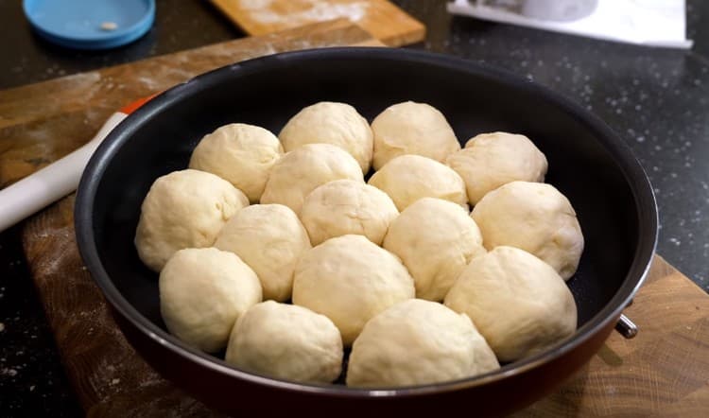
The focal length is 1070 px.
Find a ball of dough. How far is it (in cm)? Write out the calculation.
Position in the image: (417, 348)
Opposite edges: (351, 356), (485, 342)
Span in the image = √((485 - 351)² + (356 - 342)²) = 135 px
Actual span ≈ 5.8 cm
Distance from the camera = focal length · actual span / span in the image = 1070 · 5.8 / 135 = 46.0 cm
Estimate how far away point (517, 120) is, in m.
0.617
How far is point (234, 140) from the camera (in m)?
0.588
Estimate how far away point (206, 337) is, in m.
0.497
